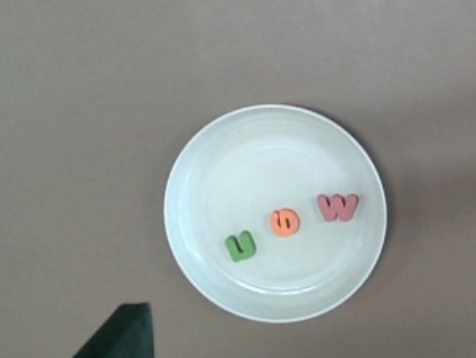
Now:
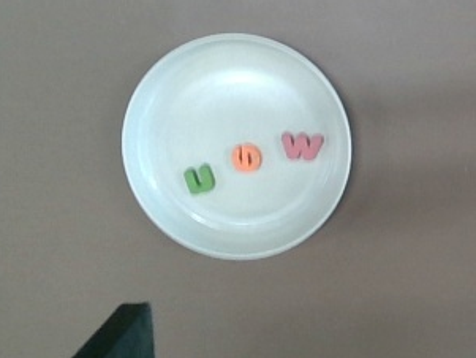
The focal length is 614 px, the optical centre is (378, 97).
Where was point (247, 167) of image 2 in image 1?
[286, 230]
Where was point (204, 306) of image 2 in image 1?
out of view
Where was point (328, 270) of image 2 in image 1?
[373, 326]
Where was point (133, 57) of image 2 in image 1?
[169, 133]
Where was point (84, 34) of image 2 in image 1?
[122, 114]
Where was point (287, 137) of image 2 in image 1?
[322, 199]
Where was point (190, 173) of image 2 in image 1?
[231, 241]
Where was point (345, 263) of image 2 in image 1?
[389, 319]
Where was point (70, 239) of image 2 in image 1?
hidden
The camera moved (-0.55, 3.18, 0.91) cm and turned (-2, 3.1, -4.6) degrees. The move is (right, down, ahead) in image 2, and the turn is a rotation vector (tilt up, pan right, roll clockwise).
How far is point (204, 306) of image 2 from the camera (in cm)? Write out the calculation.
In image 1: out of view, so can't triangulate
Depth ~ 57.6 cm
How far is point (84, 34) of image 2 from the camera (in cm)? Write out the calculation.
In image 1: (122, 114)
Lens distortion: small
Without the rotation = (122, 114) rotated by (2, -3.1, 4.6) degrees = (82, 70)
Disparity in y = 70 - 34 = 36 px
Pixels from centre = 70 - 97 = -27 px
Depth = (focal length * move down - pixels from centre * move ahead) / disparity = (614 * 3.18 - (-27) * 0.91) / 36 = (1952.52 - (-24.57)) / 36 = 1977.09 / 36 = 54.9 cm
